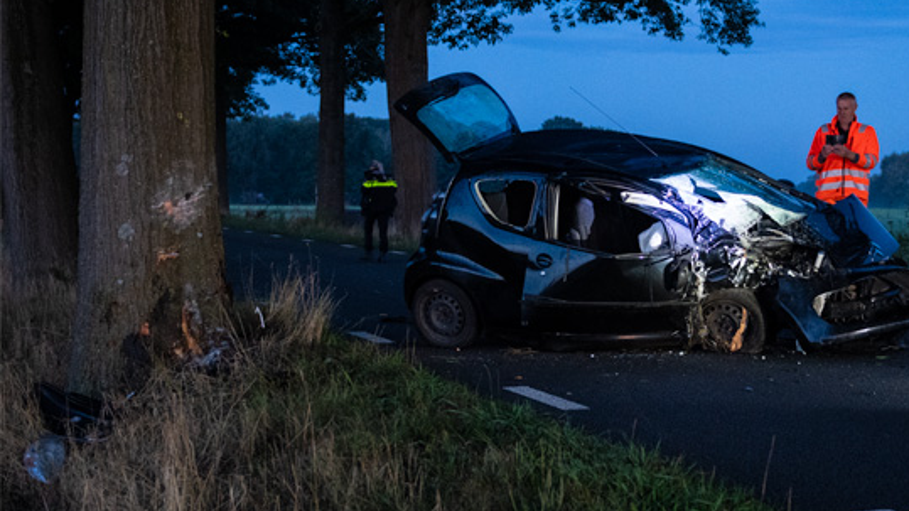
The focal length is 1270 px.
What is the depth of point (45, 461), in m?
6.582
